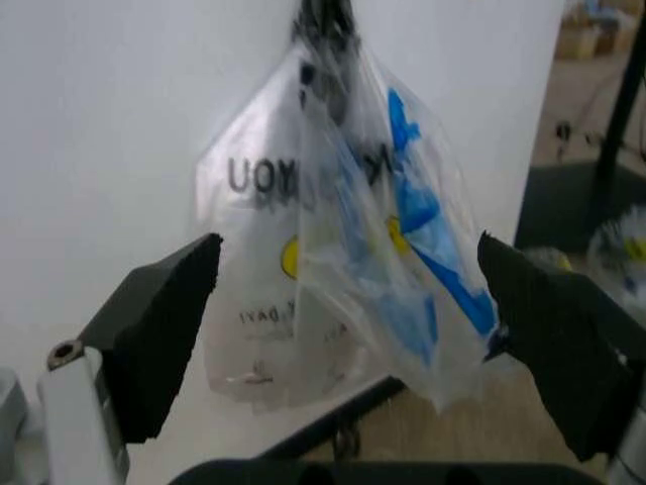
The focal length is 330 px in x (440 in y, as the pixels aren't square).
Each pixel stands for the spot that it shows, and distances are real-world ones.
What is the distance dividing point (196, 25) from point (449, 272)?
0.34m

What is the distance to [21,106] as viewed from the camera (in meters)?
0.30

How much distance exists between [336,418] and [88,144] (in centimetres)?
55.0

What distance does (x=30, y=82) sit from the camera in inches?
11.74

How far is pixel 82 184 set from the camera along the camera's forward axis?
13.43 inches

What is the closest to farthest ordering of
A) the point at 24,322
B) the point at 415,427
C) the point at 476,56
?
the point at 24,322 < the point at 476,56 < the point at 415,427

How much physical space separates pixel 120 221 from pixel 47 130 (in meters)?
0.09

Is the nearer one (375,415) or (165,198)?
(165,198)

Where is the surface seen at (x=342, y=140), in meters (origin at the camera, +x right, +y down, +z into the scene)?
(0.024, -0.097, 0.417)

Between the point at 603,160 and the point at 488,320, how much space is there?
1.46 m

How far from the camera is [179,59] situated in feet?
1.14

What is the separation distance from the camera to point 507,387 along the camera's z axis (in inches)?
29.56

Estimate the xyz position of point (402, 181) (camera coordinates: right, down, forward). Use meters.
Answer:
(0.092, -0.055, 0.385)

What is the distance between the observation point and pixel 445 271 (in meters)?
0.37

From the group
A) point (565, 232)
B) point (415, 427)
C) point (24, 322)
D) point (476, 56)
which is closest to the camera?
point (24, 322)

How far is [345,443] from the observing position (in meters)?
0.66

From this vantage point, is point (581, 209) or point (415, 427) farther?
point (581, 209)

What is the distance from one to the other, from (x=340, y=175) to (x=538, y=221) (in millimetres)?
1042

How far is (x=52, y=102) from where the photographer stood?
309 mm

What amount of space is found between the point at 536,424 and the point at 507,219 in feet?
1.08

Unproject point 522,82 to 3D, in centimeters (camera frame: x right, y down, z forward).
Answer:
(37.3, -22.8, 61.9)

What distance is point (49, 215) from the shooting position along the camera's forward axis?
0.34 meters
